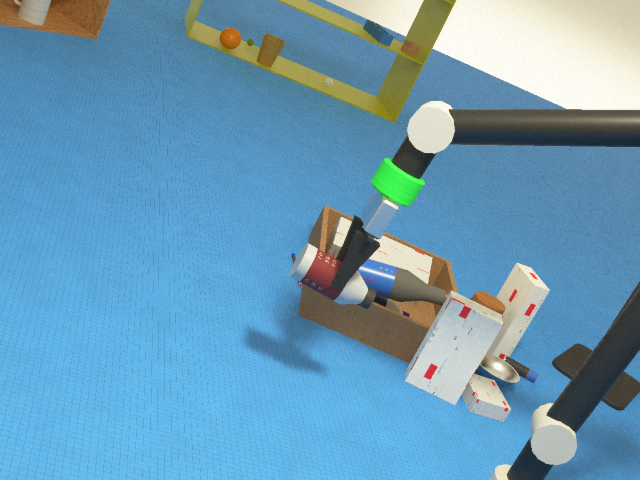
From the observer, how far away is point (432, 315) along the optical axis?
1.819 m

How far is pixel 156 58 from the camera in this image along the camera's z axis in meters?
2.678

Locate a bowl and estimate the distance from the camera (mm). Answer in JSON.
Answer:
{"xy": [498, 370], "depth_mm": 1701}

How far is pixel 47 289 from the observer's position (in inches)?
50.15

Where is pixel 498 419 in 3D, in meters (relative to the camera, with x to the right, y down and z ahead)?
(0.305, 0.307, 1.531)

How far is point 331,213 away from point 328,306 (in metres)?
0.391

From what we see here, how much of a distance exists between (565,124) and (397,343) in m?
0.562

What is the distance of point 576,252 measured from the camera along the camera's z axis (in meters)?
2.830

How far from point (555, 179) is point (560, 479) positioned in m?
2.521

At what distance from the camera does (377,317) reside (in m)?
1.551

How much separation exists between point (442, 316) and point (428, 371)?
4.04 inches

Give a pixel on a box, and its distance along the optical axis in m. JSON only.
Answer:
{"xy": [453, 347], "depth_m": 1.478}

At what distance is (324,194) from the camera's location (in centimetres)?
222.3

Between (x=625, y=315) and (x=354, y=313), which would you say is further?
(x=354, y=313)

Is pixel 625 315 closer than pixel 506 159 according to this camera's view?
Yes

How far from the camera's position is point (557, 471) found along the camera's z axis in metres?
1.464

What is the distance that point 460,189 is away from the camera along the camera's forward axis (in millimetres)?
2896

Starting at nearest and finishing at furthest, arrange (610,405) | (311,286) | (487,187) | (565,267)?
(311,286)
(610,405)
(565,267)
(487,187)

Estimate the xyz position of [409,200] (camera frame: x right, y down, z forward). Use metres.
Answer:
(0.122, -0.054, 1.225)
